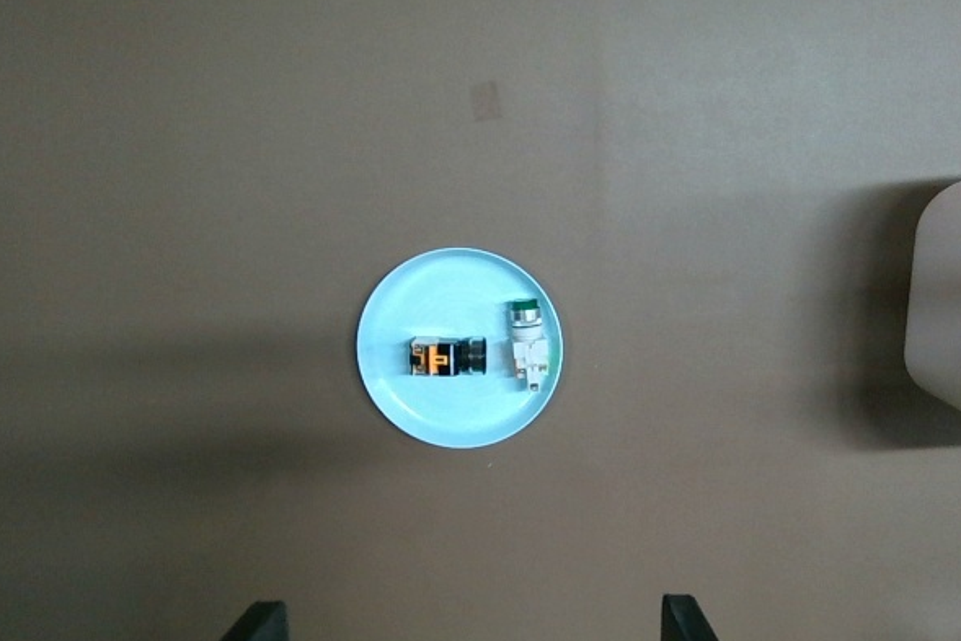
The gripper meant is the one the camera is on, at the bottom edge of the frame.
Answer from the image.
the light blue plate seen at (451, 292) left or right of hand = left
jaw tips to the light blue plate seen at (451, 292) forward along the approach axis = 42.0 cm
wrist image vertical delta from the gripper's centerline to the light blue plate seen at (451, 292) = up: 9.8 cm
